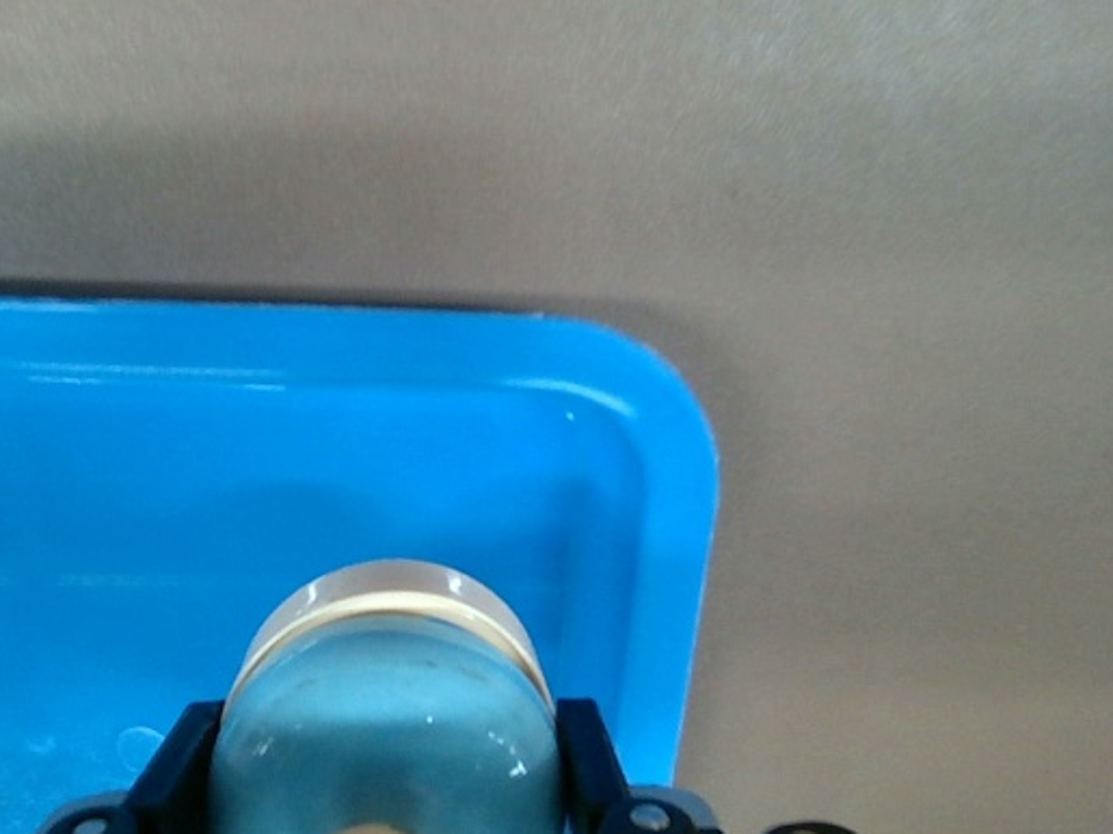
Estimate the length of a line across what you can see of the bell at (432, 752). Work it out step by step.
Actual size ≈ 5.4 cm
Edges: (212, 752), (558, 752)
Apparent size = 558 - 212 = 346 px
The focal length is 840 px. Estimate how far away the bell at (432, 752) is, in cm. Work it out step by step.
Depth = focal length × actual size / apparent size = 840 × 5.4 / 346 = 13.1 cm
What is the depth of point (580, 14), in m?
0.17
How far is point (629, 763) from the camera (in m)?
0.19
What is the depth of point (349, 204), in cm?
18.2
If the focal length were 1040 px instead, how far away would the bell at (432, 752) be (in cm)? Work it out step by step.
Depth = focal length × actual size / apparent size = 1040 × 5.4 / 346 = 16.2 cm
